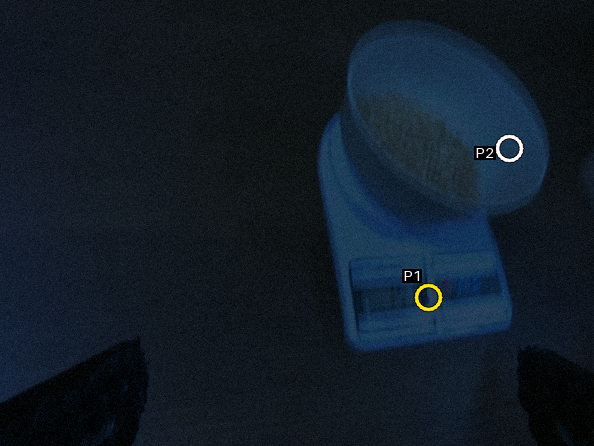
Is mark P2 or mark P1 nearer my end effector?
mark P1
